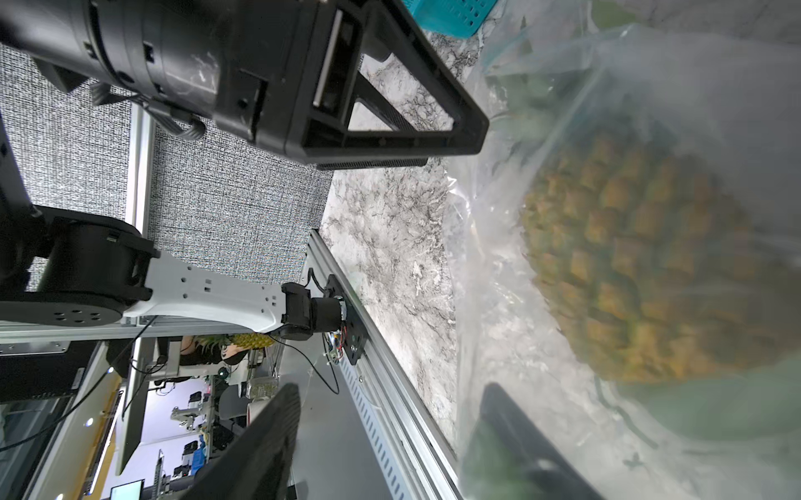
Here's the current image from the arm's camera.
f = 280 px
My fingers need to get to the teal basket seen at 454,18. Left or right, up or down, forward or back, by how much each?
Options: 7 cm left, 16 cm up, 34 cm forward | 7 cm right, 16 cm up, 34 cm forward | 7 cm right, 16 cm down, 34 cm forward | 7 cm left, 16 cm down, 34 cm forward
7 cm right, 16 cm up, 34 cm forward
